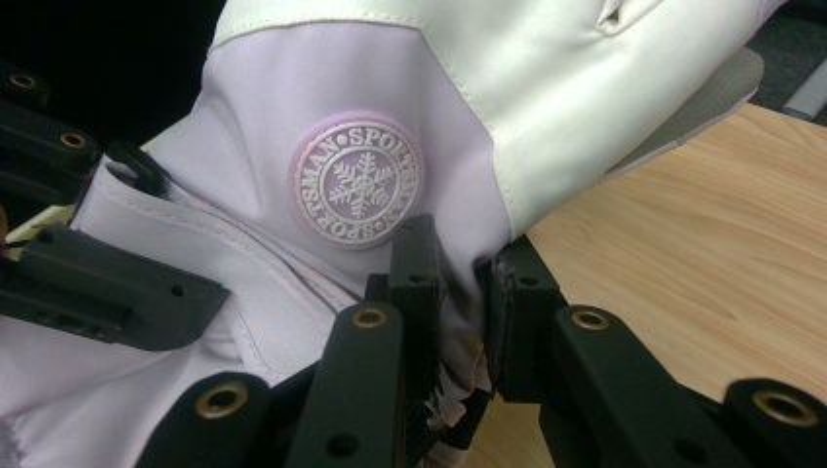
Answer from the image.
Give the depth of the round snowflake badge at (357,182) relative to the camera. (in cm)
8.9 cm.
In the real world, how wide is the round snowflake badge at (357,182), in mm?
27 mm.
